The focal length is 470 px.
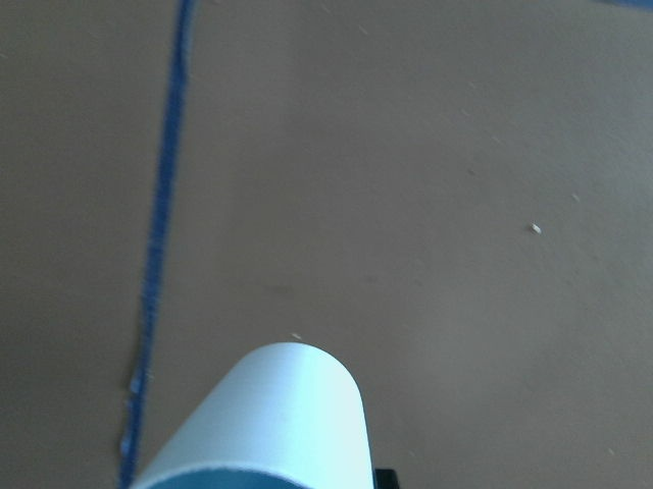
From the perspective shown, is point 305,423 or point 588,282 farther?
point 588,282

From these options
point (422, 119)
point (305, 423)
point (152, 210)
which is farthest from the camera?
point (152, 210)

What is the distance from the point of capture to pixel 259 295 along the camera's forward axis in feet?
0.837

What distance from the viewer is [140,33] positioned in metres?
0.237

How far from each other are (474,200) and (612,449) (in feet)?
0.503

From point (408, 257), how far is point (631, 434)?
0.150 meters

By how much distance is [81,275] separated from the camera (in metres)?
0.263

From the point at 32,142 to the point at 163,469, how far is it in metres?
0.215

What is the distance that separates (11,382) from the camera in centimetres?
28.0

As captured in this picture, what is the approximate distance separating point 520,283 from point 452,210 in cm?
5.1

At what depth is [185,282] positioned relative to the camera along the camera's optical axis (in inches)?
10.15

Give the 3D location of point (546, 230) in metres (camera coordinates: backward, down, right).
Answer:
(-0.234, -0.006, 0.108)

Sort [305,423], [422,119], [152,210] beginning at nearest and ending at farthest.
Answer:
[305,423]
[422,119]
[152,210]

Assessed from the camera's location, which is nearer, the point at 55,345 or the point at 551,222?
the point at 551,222

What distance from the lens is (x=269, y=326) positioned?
25.8cm

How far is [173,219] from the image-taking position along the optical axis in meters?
0.252

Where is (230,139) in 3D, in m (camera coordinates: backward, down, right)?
(-0.242, -0.053, -0.050)

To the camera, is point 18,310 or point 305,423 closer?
point 305,423

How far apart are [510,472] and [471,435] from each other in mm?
30

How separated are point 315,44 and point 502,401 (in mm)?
208

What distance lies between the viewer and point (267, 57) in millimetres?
233

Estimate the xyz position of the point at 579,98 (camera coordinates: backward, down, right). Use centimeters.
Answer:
(-22.2, -6.8, 11.8)

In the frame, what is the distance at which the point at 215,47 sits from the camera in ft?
0.769
